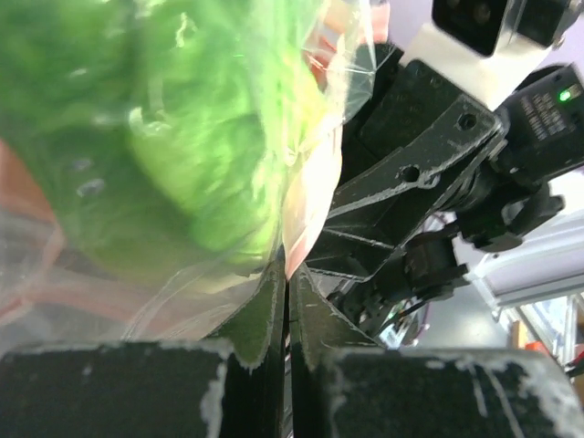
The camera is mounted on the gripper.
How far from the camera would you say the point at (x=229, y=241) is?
The point at (x=229, y=241) appears at a camera distance of 5.9 in.
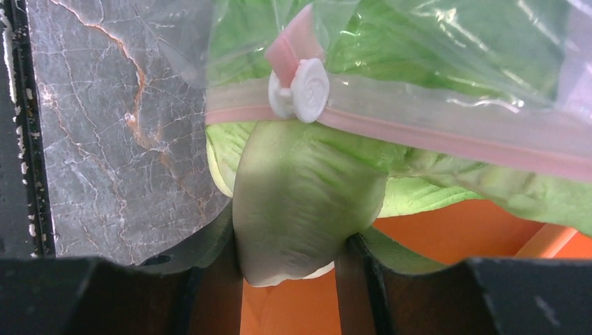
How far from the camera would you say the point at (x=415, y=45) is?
The point at (x=415, y=45) appears at a camera distance of 3.2 in.
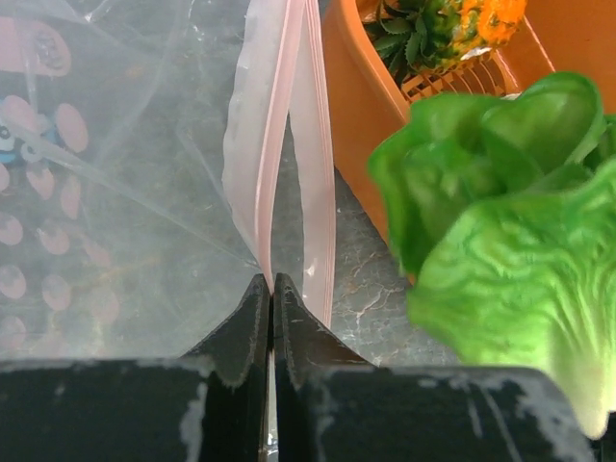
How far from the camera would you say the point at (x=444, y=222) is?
The point at (x=444, y=222) appears at a camera distance of 6.4 in.
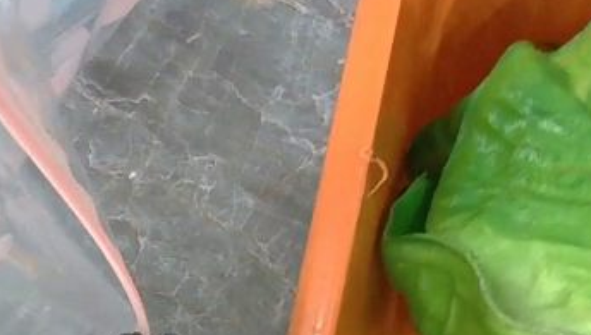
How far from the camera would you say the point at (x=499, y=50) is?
The point at (x=499, y=50) appears at a camera distance of 10.2 in.
